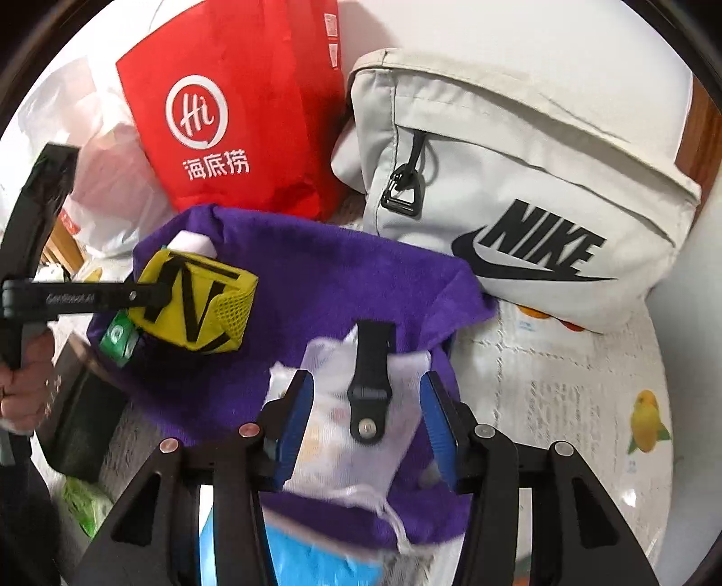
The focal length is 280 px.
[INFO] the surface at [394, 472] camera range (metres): 0.133
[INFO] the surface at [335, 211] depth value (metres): 0.298
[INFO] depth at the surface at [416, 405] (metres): 0.156
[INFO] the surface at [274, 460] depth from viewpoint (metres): 0.063
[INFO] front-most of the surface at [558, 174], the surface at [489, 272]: surface at [558, 174]
